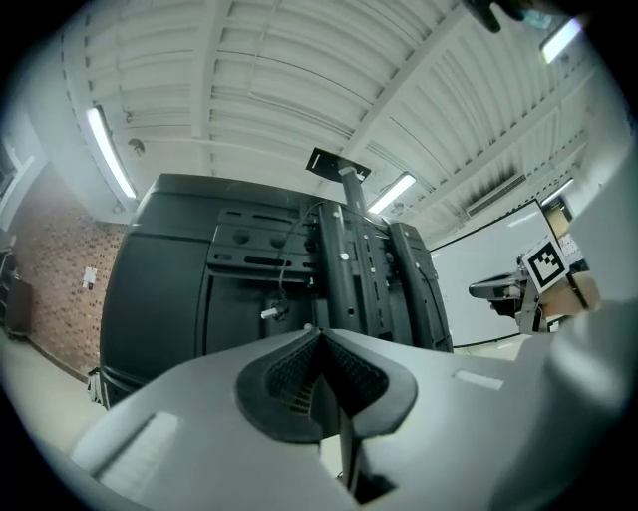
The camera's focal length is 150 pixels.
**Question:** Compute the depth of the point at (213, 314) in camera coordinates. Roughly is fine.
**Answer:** 25cm.

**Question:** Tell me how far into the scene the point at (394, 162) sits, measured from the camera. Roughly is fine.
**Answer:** 160cm.

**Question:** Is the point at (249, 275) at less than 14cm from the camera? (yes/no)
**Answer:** No.

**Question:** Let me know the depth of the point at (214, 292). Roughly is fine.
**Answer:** 27cm.

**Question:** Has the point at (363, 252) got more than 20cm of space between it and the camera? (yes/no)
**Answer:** Yes.

